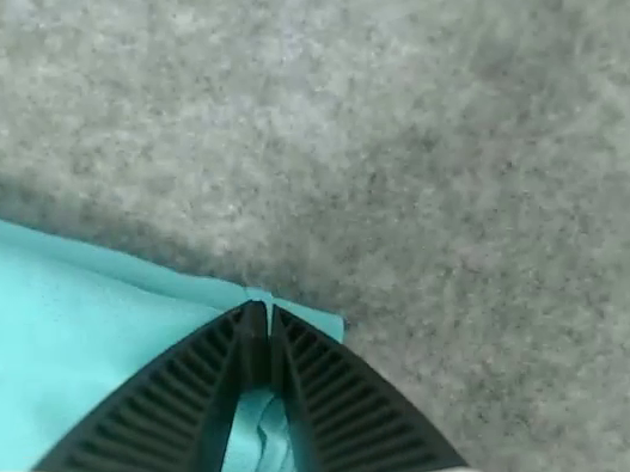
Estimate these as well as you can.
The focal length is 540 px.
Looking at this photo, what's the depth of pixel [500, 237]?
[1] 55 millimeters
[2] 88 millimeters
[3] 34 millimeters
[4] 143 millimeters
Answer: 4
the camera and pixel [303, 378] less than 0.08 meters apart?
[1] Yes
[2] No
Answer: 2
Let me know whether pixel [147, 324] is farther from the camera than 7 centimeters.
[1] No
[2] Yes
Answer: 2
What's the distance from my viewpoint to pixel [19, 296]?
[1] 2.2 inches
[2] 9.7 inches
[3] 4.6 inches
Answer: 3
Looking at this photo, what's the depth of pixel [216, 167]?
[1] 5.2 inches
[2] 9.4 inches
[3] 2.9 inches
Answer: 1
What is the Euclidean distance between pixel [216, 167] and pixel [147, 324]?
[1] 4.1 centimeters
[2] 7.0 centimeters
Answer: 1
